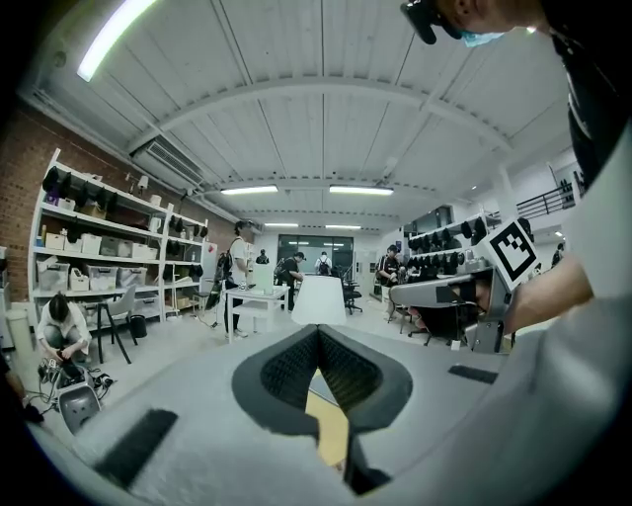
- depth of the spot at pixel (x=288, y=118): 1526 millimetres
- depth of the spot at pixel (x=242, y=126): 1578 millimetres
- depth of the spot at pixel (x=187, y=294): 2565 millimetres
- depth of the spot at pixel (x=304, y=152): 2208 millimetres
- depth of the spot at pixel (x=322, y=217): 4919 millimetres
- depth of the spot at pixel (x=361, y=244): 4870 millimetres
